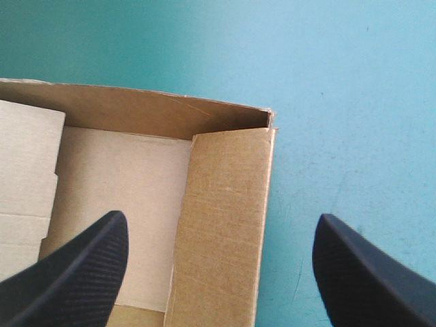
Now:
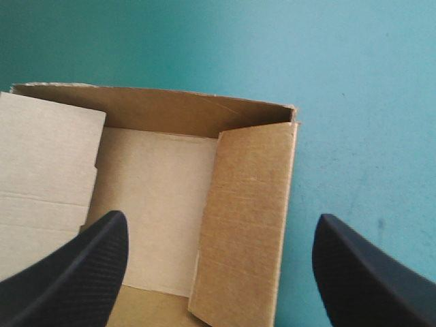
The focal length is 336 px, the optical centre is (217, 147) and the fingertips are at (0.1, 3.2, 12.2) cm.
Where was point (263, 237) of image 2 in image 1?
[240, 253]
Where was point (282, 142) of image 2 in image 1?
[259, 149]
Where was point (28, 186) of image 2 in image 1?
out of view
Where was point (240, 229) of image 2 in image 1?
[216, 244]
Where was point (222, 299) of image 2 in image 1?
[198, 318]
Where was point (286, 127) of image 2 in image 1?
[263, 133]
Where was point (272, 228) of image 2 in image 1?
[249, 244]
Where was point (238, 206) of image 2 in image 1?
[214, 218]
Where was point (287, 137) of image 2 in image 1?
[264, 145]
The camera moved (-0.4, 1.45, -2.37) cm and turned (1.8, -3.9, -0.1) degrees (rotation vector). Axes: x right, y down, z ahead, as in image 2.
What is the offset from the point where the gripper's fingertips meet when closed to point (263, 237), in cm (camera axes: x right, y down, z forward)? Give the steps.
Match in image 1: (240, 253)
Lens distortion: small
Corrected for the turn = (240, 253) rotated by (-1.8, 3.9, 0.1) degrees = (263, 266)
Disparity in y = 266 - 237 = 29 px
Pixels from centre = 266 - 147 = 119 px
Depth = (focal length * move down - pixels from centre * move ahead) / disparity = (336 * 1.45 - 119 * (-2.37)) / 29 = (487.2 - (-282.03)) / 29 = 769.23 / 29 = 26.5 cm
Right of the camera = (x - centre x) * depth / focal length = (263 - 217) * 26.5 / 336 = 3.6 cm
Down from the camera = (y - centre y) * depth / focal length = (237 - 147) * 26.5 / 336 = 7.1 cm
From the fingertips = (right, down, depth) - fingertips = (3.6, 7.1, 26.5) - (0.1, 3.2, 12.2) = (3.5, 3.9, 14.3) cm
Would the fingertips close on that exact spot? no
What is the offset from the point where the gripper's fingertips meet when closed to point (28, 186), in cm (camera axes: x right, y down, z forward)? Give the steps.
Match in image 1: out of view, so can't triangulate
Depth by eye ≈ 31.8 cm
Right of the camera ≈ -17.6 cm
Down from the camera ≈ 3.6 cm
From the fingertips = (right, down, depth) - fingertips = (-17.6, 3.6, 31.8) - (0.1, 3.2, 12.2) = (-17.7, 0.4, 19.6) cm
Would the fingertips close on that exact spot? no
